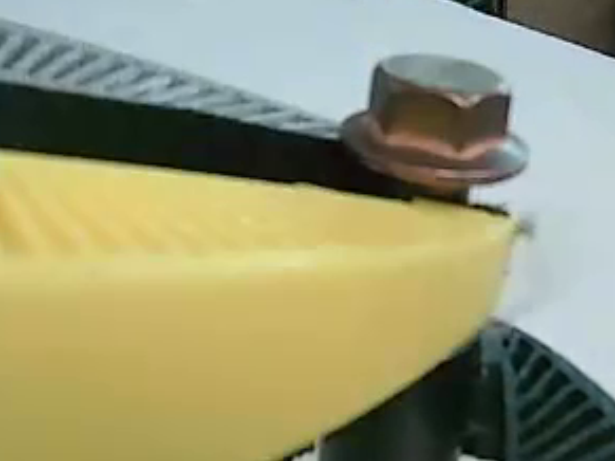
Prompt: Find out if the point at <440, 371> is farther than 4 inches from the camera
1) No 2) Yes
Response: 2) Yes

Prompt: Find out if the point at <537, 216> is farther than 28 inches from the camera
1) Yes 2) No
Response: 2) No

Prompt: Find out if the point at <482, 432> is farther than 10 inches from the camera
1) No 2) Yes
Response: 1) No

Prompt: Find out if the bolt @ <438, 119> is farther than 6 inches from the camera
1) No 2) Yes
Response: 1) No

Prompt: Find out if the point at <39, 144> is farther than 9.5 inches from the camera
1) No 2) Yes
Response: 1) No

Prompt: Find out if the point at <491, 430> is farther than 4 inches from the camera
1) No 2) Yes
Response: 2) Yes

